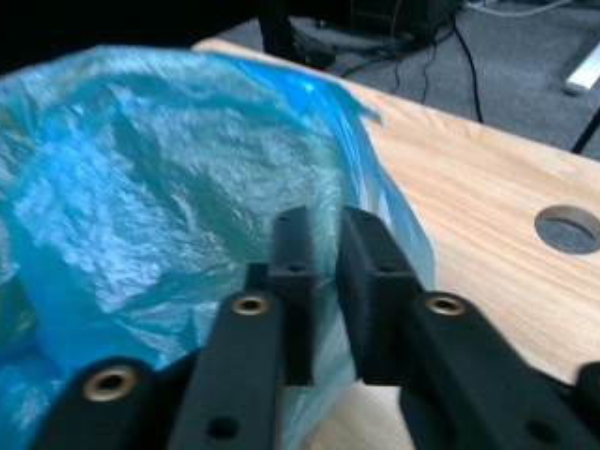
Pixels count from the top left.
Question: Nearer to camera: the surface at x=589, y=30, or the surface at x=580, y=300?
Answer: The surface at x=580, y=300.

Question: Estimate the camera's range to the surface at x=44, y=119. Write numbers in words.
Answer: Twenty centimetres.

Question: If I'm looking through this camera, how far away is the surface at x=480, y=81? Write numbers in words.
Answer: One hundred forty-one centimetres.

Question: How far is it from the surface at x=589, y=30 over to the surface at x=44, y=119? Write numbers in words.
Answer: One hundred eighty-five centimetres.

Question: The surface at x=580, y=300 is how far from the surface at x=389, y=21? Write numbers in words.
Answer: One hundred fifty centimetres.

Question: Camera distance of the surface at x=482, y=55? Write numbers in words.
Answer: One hundred fifty-one centimetres.

